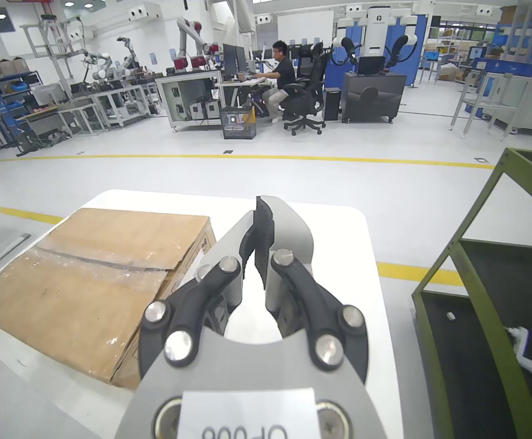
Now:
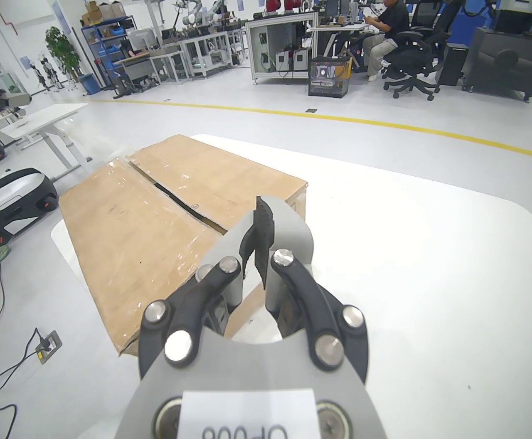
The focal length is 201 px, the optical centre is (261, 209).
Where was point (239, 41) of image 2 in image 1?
[155, 92]
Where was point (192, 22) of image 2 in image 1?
[102, 77]
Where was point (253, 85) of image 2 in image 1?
[173, 132]
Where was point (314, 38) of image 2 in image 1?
[221, 92]
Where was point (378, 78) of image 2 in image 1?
[279, 120]
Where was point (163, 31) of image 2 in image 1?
[73, 85]
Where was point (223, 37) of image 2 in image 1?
[138, 90]
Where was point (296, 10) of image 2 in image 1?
[202, 67]
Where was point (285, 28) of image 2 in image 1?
[195, 83]
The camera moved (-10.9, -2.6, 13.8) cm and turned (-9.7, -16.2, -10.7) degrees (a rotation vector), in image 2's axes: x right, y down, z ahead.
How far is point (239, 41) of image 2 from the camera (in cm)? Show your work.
In image 1: (155, 92)
Lens distortion: too large to triangulate
Depth: about 474.2 cm
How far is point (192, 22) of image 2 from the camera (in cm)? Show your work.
In image 1: (102, 77)
Lens distortion: too large to triangulate
Depth: about 370.5 cm
